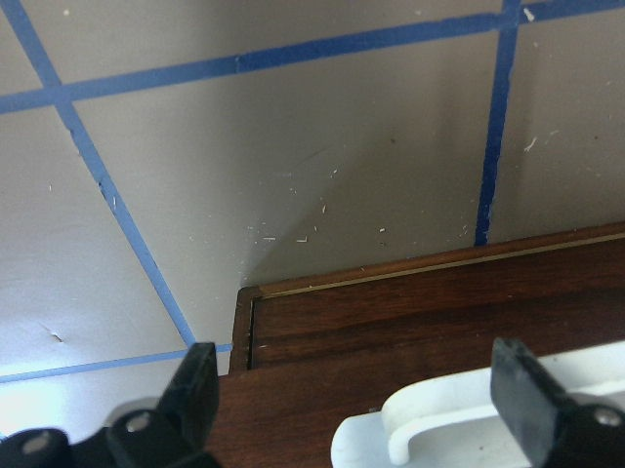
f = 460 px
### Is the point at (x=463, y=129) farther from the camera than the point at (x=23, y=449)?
Yes

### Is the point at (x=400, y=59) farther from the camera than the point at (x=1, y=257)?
No

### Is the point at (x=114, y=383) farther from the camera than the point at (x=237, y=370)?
Yes

